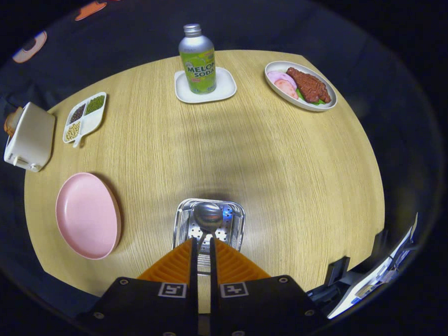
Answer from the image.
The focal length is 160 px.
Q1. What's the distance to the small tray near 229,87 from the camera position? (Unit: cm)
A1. about 32.8 centimeters

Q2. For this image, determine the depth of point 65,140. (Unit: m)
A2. about 0.284 meters

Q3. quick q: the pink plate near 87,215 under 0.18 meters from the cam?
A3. no

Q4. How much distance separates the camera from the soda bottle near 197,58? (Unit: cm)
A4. about 21.2 centimeters

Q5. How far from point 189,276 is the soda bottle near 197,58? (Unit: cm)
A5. about 31.6 centimeters

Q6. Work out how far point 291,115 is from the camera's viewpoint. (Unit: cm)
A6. about 31.4 centimeters

